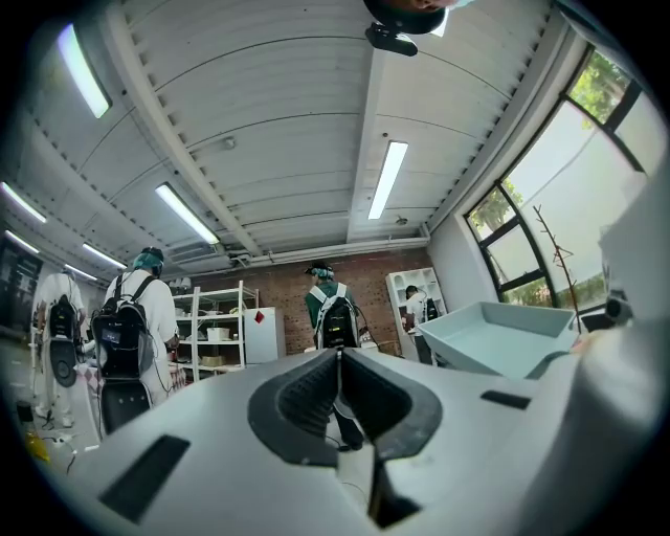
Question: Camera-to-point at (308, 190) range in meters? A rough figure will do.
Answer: roughly 2.1 m

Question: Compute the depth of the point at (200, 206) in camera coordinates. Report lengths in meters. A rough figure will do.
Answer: roughly 1.9 m

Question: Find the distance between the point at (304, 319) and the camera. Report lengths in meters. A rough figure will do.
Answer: roughly 3.1 m

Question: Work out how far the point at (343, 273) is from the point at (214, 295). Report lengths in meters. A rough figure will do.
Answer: roughly 2.7 m

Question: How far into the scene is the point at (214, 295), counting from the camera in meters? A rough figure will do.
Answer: roughly 2.5 m

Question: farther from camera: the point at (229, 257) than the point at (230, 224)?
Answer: yep

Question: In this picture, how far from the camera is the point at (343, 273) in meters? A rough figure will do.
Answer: roughly 3.4 m

